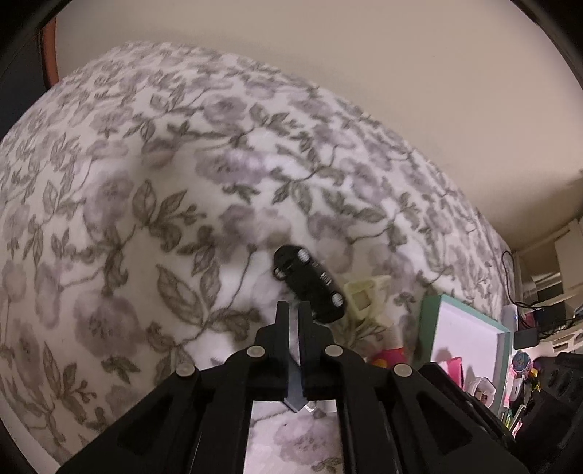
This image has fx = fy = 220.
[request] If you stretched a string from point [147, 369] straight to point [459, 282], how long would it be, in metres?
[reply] 0.39
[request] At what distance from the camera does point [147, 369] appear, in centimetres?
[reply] 13
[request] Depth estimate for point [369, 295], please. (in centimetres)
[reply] 17
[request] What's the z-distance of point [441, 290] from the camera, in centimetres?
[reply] 25
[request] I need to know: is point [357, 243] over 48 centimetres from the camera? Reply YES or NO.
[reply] NO.
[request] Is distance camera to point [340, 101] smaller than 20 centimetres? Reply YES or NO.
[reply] NO.
